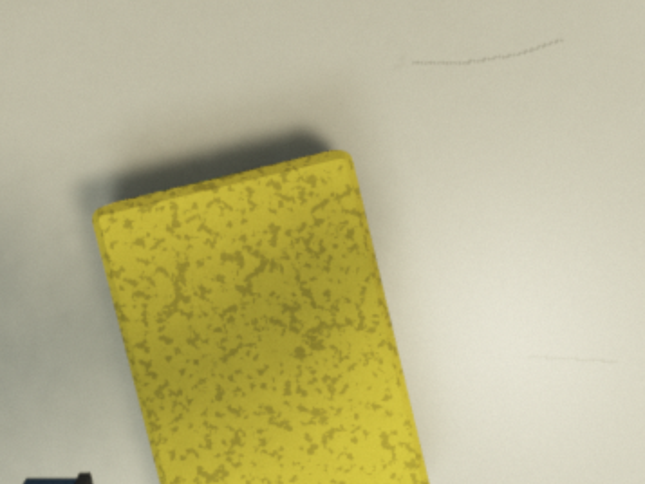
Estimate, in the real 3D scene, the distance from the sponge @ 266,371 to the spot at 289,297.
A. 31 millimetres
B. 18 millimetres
B.
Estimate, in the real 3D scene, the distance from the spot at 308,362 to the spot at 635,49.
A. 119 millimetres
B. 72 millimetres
A.
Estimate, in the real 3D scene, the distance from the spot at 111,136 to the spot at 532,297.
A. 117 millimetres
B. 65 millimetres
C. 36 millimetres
A.
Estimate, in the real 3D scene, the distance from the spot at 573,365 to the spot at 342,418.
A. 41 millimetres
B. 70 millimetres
B.
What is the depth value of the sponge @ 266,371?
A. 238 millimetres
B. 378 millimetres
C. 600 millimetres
A.
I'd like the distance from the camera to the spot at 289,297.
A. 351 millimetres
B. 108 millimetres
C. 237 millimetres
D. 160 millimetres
C.
